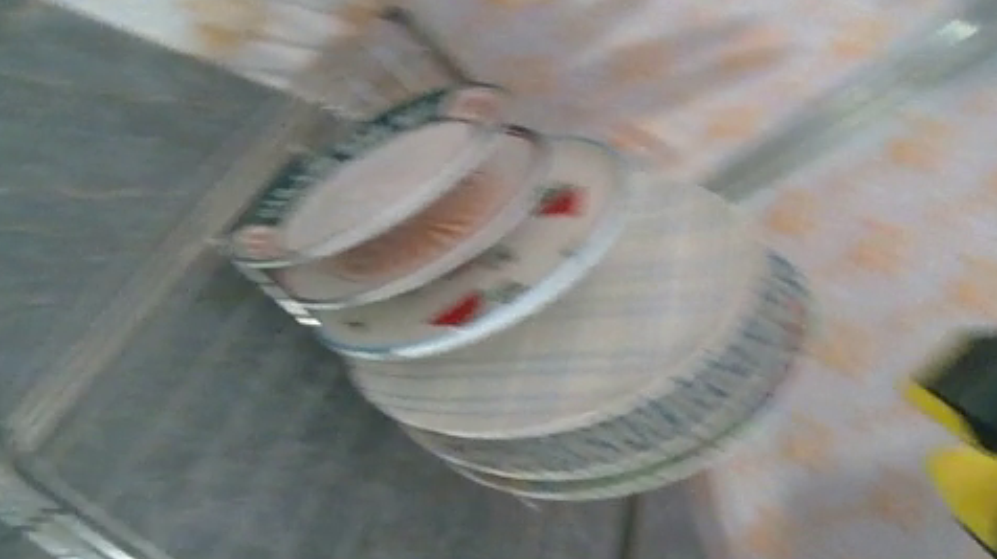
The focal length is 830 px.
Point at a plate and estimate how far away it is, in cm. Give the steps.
Location: (539, 262)
Edges: (371, 361), (626, 163)
Size in the image = sqrt((626 - 371)^2 + (361 - 163)^2) = 323 px
Real size ≈ 18.1 cm
Depth = focal length * real size / size in the image = 830 * 18.1 / 323 = 46.5 cm
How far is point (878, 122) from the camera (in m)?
0.73
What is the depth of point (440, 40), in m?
0.58
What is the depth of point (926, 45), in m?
0.68
